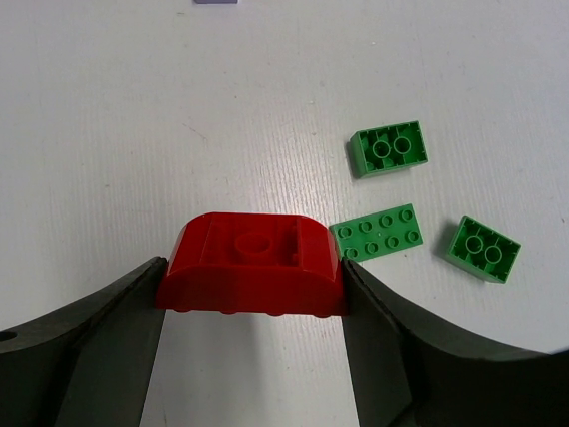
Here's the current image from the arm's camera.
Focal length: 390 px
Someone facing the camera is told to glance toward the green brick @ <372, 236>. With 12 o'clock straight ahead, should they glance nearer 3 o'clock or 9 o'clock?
9 o'clock.
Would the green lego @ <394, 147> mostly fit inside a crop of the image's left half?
No.
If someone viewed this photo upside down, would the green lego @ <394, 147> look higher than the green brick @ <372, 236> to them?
No.
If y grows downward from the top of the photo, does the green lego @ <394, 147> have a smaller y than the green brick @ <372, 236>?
Yes.
